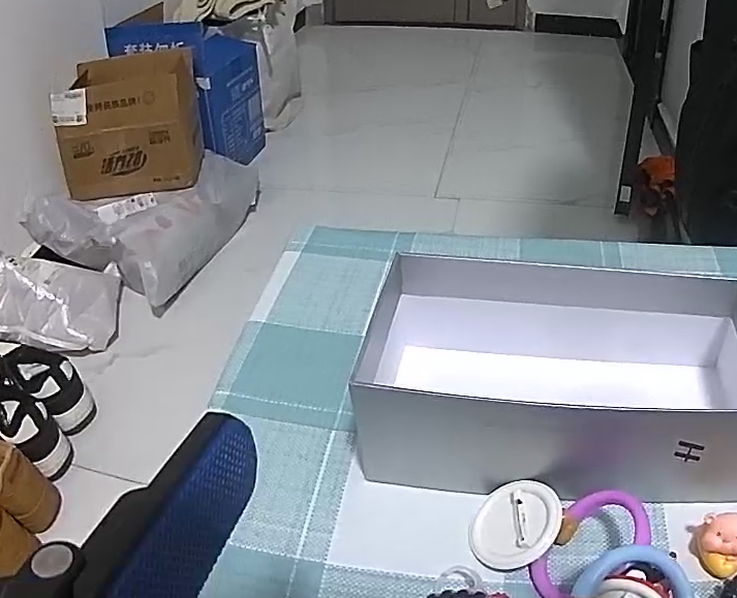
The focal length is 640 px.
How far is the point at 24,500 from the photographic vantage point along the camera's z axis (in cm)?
70.3

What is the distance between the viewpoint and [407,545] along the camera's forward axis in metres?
0.257

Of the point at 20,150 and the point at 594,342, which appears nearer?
the point at 594,342

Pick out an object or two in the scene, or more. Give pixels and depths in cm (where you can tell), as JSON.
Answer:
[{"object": "silver box", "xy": [569, 379], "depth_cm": 32.1}, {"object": "white badge", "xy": [517, 529], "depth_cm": 24.4}, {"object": "pink pig", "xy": [729, 544], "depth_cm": 21.4}, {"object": "purple ring", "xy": [594, 539]}]

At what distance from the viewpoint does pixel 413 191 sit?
53.46 inches

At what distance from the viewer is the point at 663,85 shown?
140.5cm

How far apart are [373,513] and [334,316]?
14.1 centimetres

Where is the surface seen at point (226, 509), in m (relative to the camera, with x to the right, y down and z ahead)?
(-0.025, 0.035, 0.102)

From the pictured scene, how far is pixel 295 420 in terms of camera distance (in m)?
0.318

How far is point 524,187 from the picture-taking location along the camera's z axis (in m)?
1.342

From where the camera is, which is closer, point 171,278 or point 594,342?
point 594,342

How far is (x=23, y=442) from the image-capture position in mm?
756

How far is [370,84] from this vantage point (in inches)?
74.98

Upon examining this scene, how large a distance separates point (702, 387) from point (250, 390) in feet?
0.790

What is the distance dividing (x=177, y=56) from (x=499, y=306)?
3.278ft

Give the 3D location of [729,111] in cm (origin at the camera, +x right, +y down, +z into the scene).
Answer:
(34.1, -18.1, 52.1)

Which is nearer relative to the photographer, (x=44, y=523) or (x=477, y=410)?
(x=477, y=410)

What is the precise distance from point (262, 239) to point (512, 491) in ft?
3.406
